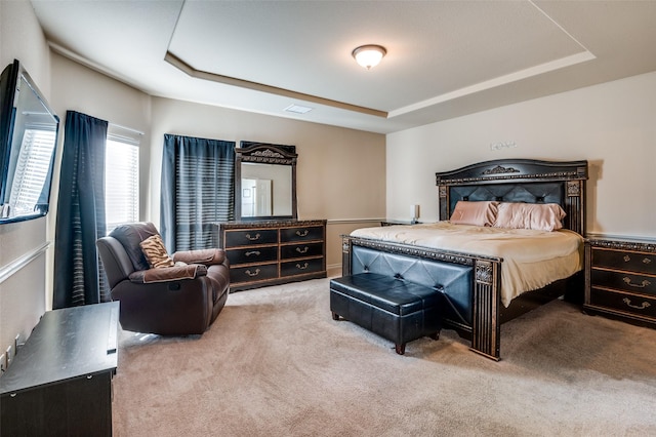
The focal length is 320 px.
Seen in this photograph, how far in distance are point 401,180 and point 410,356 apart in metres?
4.25

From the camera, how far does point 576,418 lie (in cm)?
179

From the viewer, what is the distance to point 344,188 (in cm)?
597

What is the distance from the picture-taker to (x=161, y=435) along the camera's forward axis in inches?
65.4

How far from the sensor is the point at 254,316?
3.38 meters

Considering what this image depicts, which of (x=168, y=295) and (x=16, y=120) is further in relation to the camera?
(x=168, y=295)

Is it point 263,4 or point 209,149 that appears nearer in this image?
point 263,4

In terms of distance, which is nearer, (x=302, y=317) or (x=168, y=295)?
(x=168, y=295)

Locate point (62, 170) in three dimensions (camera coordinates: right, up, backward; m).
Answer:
(-2.56, 0.46, -3.03)

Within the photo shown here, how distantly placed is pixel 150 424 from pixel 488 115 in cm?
534

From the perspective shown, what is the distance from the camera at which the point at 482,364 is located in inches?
93.7

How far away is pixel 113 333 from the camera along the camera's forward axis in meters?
1.72

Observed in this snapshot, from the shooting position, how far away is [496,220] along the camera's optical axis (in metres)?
4.31

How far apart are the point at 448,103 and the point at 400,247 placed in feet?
8.08

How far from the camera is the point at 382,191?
6.53 meters

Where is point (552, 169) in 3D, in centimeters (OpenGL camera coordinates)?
(288, 62, -404)

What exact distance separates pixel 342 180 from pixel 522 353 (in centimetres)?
405

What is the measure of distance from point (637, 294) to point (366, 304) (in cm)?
276

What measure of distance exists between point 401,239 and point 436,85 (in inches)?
83.1

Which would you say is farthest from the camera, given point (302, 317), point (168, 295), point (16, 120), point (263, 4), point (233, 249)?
point (233, 249)

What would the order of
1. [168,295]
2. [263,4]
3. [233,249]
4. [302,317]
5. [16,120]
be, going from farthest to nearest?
1. [233,249]
2. [302,317]
3. [168,295]
4. [263,4]
5. [16,120]

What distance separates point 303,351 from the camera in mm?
2598

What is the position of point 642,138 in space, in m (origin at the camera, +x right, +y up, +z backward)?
(3.48, 0.88, -3.49)
